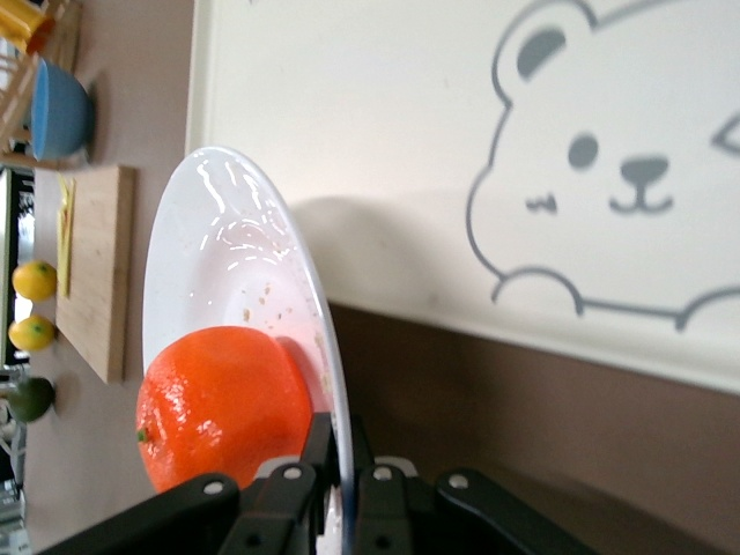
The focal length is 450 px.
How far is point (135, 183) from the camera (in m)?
0.474
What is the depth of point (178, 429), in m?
0.163
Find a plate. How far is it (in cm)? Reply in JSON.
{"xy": [229, 263], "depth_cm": 24.2}
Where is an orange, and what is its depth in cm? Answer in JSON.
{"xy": [224, 401], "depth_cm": 16.7}
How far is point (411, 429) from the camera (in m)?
0.185
